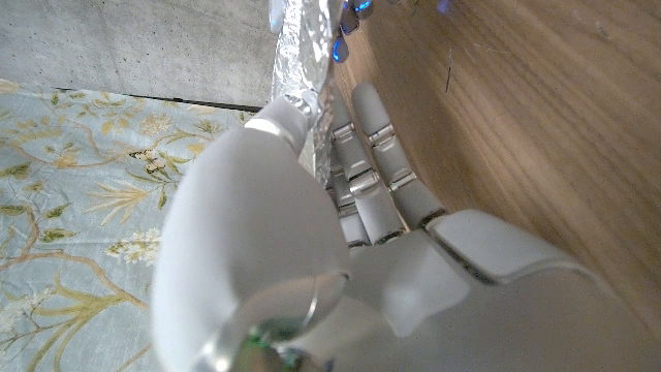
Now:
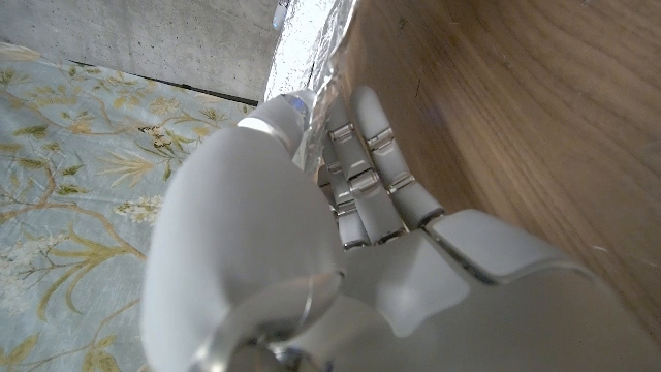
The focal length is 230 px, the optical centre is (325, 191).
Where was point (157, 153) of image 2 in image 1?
[150, 179]
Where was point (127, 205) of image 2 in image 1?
[120, 244]
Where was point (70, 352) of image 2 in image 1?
out of view
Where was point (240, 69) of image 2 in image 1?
[233, 74]
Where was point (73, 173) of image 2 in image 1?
[59, 214]
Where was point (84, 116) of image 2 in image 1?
[69, 147]
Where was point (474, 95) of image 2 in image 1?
[545, 90]
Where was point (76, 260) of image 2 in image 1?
[65, 318]
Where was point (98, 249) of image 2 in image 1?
[89, 301]
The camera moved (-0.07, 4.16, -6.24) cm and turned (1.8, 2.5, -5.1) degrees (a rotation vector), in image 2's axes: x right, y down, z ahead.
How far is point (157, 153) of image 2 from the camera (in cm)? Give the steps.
In image 1: (150, 179)
Lens distortion: small
Corrected for the turn = (150, 179) rotated by (-1.8, -2.5, 5.1) degrees = (136, 169)
Parallax in x = 136 − 157 = -21 px
Pixels from centre = 136 − 325 = -189 px
Depth = (focal length × move right − pixels from centre × move ahead) / parallax = (230 × (-0.07) − (-189) × (-6.24)) / (-21) = (-16.1 − 1179.36) / (-21) = -1195.46 / (-21) = 56.9 cm
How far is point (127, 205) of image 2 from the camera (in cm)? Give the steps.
In image 1: (120, 244)
Lens distortion: small
Corrected for the turn = (120, 244) rotated by (-1.8, -2.5, 5.1) degrees = (95, 234)
Parallax in x = 95 − 127 = -32 px
Pixels from centre = 95 − 325 = -230 px
Depth = (focal length × move right − pixels from centre × move ahead) / parallax = (230 × (-0.07) − (-230) × (-6.24)) / (-32) = (-16.1 − 1435.2) / (-32) = -1451.3 / (-32) = 45.4 cm
